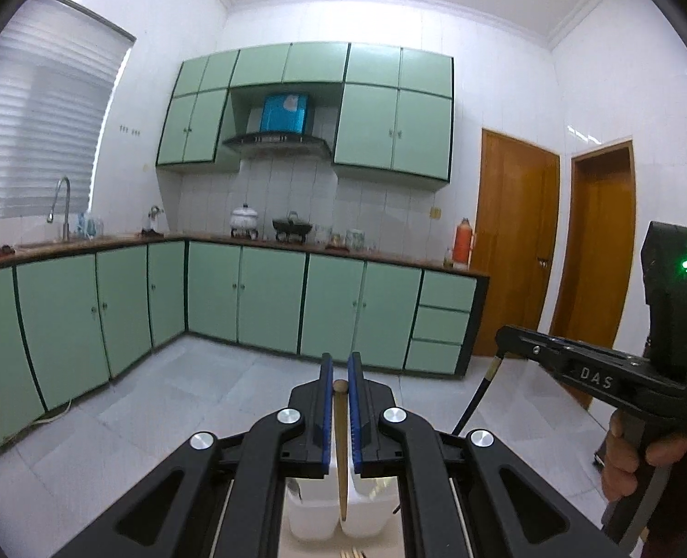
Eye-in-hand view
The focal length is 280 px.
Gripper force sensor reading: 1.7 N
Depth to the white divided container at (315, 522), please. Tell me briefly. 0.8 ft.
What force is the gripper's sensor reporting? The gripper's sensor is reporting a force of 1.7 N.
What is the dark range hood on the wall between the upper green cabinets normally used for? Drawing away cooking smoke and fumes
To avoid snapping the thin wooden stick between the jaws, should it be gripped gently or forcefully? Gently
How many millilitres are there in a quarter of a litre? 250 millilitres
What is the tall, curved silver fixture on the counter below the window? It is a kitchen faucet.
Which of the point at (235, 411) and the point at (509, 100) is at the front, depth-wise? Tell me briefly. The point at (235, 411) is in front.
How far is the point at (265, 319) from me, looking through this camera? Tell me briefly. That's 6.1 ft.
